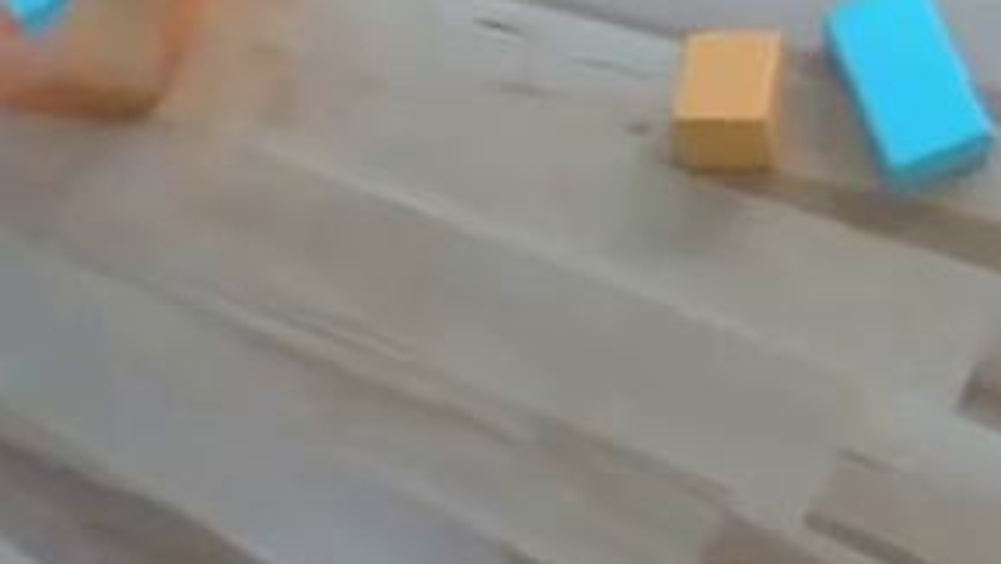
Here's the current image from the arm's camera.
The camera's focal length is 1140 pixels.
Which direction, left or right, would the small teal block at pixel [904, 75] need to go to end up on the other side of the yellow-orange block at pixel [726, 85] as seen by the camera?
left
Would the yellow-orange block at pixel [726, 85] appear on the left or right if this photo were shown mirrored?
left
